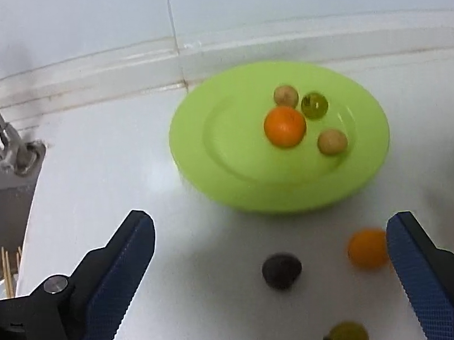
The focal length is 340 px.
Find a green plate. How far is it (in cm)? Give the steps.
Pixel: (223, 151)
Endpoints: (169, 137), (388, 137)
Size in pixels = 388 - 169 = 219 px
Actual size ≈ 21.8 cm
Depth = focal length * actual size / size in pixels = 340 * 21.8 / 219 = 33.8 cm
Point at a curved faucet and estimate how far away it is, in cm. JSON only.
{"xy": [18, 157], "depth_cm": 32.9}
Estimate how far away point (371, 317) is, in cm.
21.3
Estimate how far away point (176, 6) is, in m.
0.380
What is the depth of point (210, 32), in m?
0.413
